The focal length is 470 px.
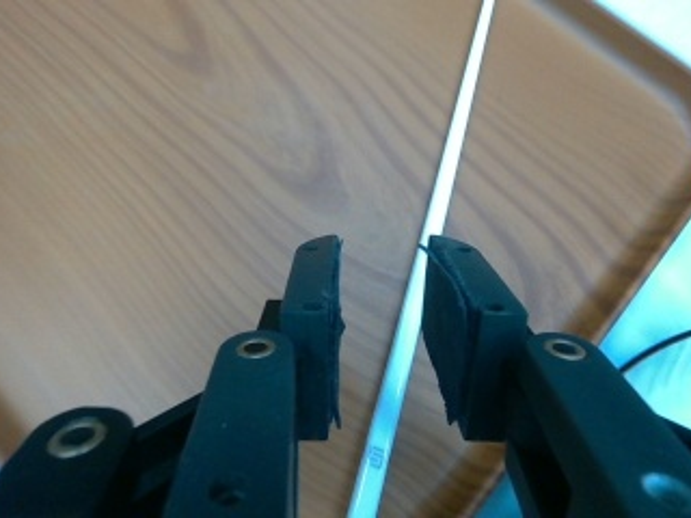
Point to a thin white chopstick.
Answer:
(432, 232)

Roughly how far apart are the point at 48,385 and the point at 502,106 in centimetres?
18.2

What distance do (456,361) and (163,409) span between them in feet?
0.29

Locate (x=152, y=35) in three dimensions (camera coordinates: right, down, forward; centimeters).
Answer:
(-7.5, -8.6, 18.0)

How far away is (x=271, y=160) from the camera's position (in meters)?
0.17

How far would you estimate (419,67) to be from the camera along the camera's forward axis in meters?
0.19

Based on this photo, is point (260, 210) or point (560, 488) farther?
point (260, 210)

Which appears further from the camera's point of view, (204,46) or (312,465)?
(204,46)

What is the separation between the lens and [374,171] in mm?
167

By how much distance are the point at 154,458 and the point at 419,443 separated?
0.294ft

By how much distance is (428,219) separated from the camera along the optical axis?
0.16m

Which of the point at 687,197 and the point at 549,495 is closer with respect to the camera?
the point at 549,495

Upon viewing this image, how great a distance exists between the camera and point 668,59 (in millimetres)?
191

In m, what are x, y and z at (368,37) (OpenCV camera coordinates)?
(0.009, -0.090, 0.191)

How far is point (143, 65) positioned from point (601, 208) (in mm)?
178

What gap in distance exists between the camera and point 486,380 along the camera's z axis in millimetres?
77

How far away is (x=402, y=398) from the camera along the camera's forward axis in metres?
0.14

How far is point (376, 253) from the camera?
0.16m
